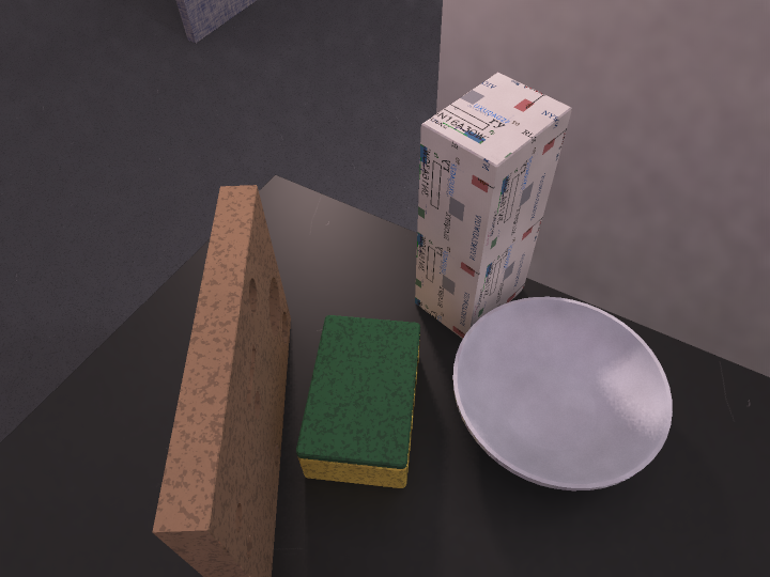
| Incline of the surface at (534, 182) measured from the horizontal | 90° |
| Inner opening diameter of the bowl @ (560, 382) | 125 millimeters |
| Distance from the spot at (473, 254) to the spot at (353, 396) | 111 millimeters |
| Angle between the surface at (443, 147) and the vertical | 0° |
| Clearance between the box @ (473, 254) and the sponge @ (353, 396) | 31 millimeters |
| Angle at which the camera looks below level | 52° |
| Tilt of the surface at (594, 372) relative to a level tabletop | 28° |
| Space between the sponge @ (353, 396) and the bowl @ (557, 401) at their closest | 23 millimeters |
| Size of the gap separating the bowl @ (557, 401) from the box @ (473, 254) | 6 millimeters |
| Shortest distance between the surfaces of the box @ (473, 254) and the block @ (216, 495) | 92 millimeters |
